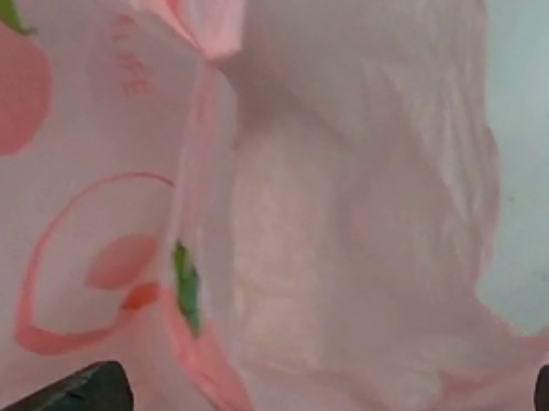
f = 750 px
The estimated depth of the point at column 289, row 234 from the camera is eighteen inches.
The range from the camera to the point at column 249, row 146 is eighteen inches.
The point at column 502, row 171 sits nineteen inches from the camera.
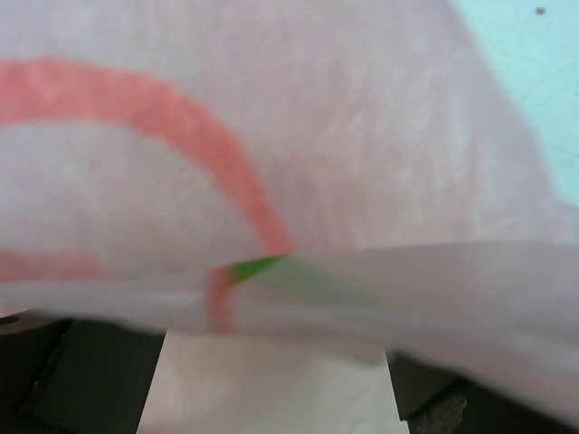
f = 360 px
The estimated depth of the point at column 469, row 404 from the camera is three inches.
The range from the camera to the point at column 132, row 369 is four inches.
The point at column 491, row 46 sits ten inches from the camera.
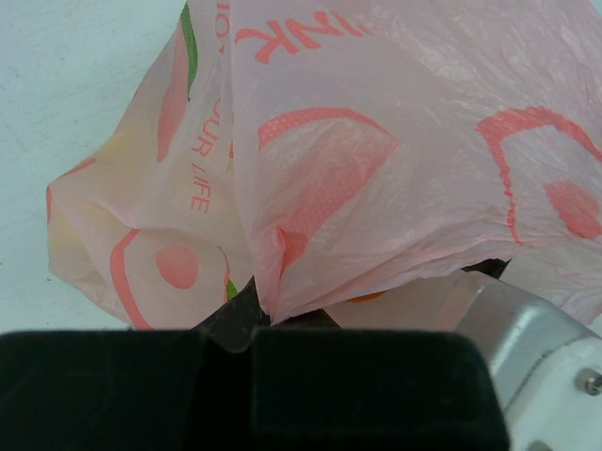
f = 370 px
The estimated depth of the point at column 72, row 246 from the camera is ten inches.
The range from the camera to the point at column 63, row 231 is ten inches.
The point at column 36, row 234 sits thirteen inches from the camera.
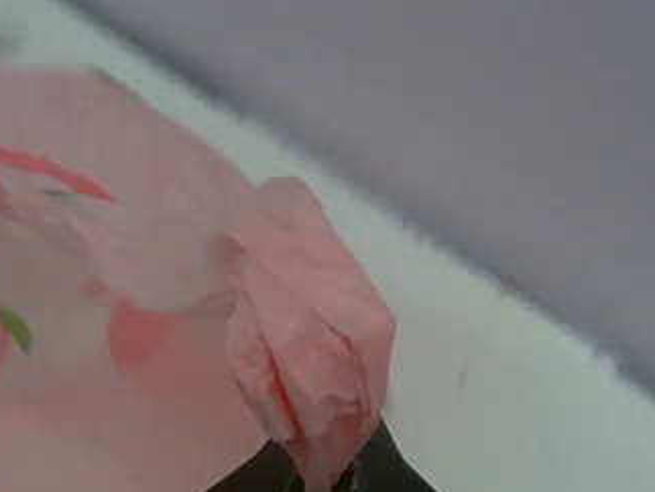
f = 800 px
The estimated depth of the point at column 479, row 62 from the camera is sixteen inches.
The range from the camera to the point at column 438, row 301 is nineteen inches.
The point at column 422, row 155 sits nineteen inches from the camera.
